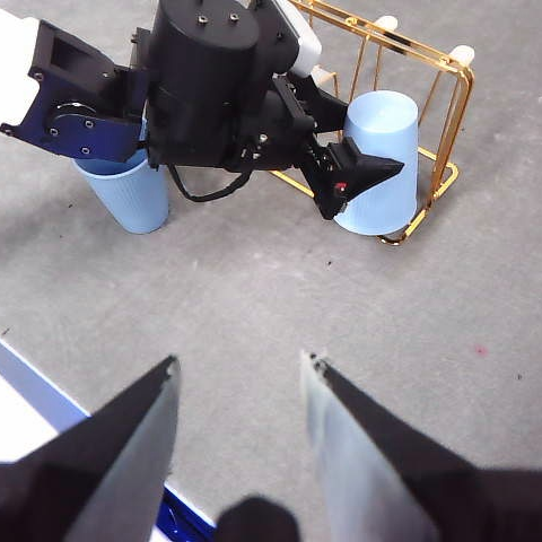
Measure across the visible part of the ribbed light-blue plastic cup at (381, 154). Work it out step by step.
Actual size ≈ 12.5 cm
Endpoints: (374, 234), (388, 90)
Size in the image = sqrt((388 - 374)^2 + (234 - 90)^2) = 145 px
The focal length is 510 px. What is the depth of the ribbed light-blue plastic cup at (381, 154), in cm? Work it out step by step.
Depth = focal length * actual size / size in the image = 510 * 12.5 / 145 = 44.0 cm
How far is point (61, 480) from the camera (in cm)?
6.1
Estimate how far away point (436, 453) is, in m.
0.085
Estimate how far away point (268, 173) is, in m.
0.578
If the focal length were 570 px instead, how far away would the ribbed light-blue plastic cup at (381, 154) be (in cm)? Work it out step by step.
Depth = focal length * actual size / size in the image = 570 * 12.5 / 145 = 49.1 cm
